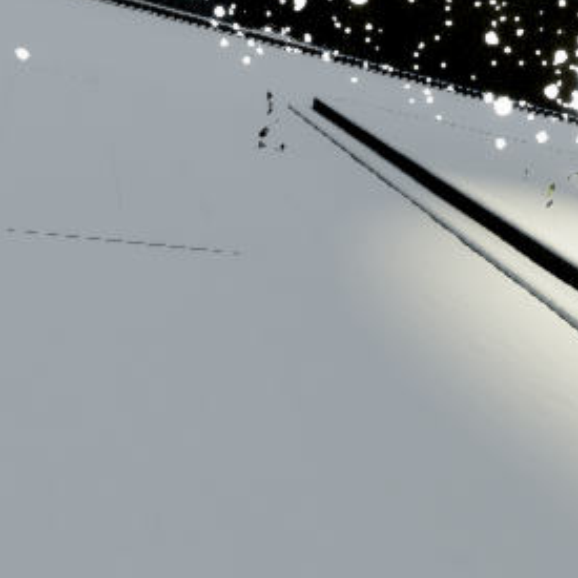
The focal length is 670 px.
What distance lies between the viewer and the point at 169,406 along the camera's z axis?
8.90 feet

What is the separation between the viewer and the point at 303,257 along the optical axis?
15.4 feet

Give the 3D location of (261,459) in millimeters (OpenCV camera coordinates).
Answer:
(-85, 631, 2485)

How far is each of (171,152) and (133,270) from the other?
3.07 metres

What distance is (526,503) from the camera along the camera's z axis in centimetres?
246

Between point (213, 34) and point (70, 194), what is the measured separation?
2085 cm

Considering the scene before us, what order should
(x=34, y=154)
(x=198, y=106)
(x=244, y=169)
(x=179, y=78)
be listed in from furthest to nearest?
(x=179, y=78), (x=198, y=106), (x=244, y=169), (x=34, y=154)

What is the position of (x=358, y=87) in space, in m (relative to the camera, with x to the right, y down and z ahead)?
(2.09, -5.59, 19.35)

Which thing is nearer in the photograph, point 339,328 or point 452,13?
point 339,328

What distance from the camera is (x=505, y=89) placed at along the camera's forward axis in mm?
32897

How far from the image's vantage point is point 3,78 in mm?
8309

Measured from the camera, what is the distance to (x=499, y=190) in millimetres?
7446

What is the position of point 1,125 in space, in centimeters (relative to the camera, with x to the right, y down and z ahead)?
(-231, -133, 634)

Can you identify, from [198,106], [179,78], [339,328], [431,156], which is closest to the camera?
[339,328]

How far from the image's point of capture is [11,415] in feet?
8.29

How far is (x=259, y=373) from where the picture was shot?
3.08m

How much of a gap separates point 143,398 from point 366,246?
2882 millimetres

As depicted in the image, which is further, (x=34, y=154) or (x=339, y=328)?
(x=34, y=154)

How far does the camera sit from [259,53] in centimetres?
2023

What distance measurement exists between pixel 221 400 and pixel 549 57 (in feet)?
112

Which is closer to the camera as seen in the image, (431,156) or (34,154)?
(34,154)

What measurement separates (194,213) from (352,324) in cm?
180

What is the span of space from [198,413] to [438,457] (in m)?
0.98
